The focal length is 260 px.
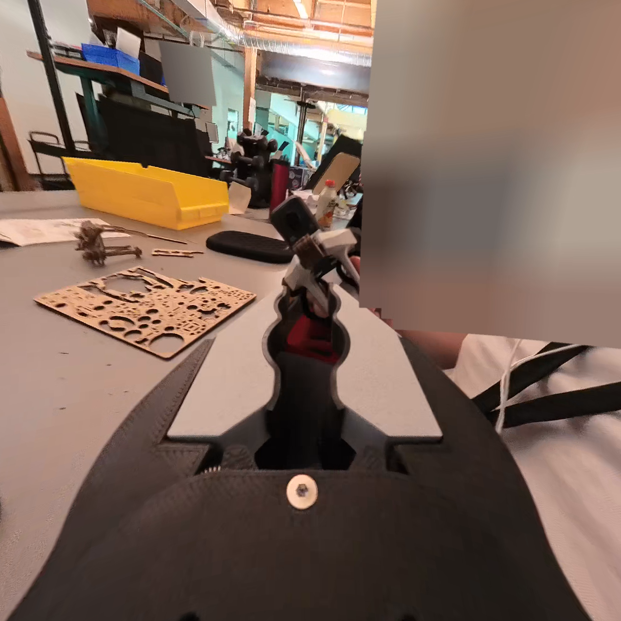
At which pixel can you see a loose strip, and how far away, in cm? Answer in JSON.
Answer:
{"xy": [176, 252], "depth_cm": 48.0}

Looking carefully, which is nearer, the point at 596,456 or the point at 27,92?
the point at 596,456

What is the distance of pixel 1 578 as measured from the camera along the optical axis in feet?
0.375

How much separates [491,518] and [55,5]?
6.898 m

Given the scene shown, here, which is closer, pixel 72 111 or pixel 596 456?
pixel 596 456

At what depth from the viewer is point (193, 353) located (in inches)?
3.50

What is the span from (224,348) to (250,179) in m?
1.250

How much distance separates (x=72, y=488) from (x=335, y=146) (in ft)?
4.535

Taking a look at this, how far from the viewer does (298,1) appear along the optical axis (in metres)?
4.222

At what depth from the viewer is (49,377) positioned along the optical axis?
20.6cm

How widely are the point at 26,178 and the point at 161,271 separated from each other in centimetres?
314.7

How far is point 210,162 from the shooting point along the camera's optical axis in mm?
4712

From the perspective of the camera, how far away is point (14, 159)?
2.167m

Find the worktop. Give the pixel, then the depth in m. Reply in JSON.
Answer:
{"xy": [50, 369], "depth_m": 0.212}

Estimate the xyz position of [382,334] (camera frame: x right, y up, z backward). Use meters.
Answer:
(0.027, -0.009, -0.097)

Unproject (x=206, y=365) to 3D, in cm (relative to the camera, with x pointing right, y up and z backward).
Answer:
(-3.3, -1.8, -8.3)

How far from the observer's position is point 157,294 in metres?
0.336

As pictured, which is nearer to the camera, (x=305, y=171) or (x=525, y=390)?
(x=525, y=390)

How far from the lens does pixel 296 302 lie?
23.5cm
